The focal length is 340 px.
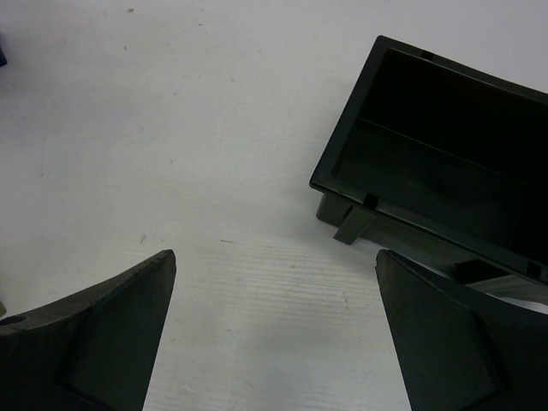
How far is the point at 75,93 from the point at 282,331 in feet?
0.864

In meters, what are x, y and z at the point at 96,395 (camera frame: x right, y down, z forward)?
(-0.047, 0.047, 0.085)

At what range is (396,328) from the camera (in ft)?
0.414

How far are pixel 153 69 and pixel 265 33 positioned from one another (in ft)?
0.352

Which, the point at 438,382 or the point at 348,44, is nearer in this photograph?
the point at 438,382

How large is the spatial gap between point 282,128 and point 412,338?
0.202 meters

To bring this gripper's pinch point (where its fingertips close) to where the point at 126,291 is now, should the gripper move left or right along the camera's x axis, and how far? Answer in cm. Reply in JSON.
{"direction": "left", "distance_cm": 4.5}

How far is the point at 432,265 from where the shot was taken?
23.8cm

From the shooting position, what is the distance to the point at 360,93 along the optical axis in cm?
20.2

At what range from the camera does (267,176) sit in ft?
0.859

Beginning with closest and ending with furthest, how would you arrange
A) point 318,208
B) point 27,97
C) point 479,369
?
point 479,369
point 318,208
point 27,97

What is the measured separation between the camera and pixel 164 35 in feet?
1.020

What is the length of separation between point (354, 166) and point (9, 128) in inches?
11.29

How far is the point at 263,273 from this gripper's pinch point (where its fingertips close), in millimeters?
92

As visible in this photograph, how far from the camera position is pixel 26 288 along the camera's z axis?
232mm

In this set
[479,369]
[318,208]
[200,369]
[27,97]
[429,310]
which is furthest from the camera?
[27,97]

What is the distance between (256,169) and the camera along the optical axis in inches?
10.40

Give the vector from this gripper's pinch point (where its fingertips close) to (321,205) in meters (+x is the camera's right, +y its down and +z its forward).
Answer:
(0.029, -0.021, 0.081)

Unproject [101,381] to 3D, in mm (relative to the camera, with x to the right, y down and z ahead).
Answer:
(-47, 45, 87)

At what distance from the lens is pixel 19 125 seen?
0.278 metres

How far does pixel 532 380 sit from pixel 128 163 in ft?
0.893

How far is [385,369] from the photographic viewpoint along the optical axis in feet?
0.714

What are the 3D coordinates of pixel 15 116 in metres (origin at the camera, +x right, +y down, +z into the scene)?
(-0.224, -0.079, 0.281)

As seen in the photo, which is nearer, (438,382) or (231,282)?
(438,382)

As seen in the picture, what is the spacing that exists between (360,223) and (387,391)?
111 mm

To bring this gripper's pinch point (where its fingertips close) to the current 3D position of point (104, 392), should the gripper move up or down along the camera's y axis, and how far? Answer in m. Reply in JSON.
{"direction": "down", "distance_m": 0.030}

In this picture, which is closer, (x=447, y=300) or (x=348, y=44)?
(x=447, y=300)
